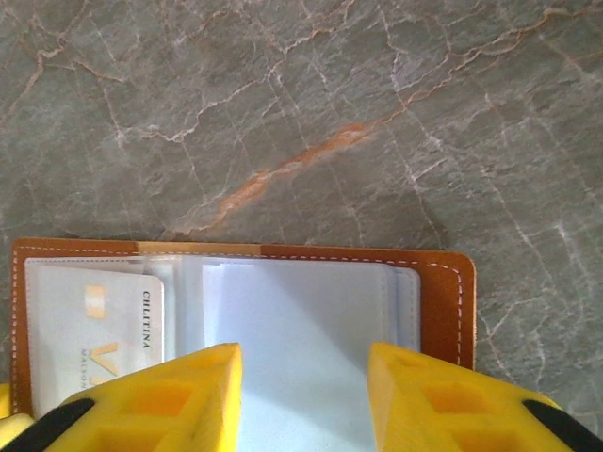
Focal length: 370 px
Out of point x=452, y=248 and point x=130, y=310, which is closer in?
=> Point x=452, y=248 is closest.
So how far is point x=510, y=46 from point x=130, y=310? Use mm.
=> Straight line: 131 mm.
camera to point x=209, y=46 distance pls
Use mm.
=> 118 mm.
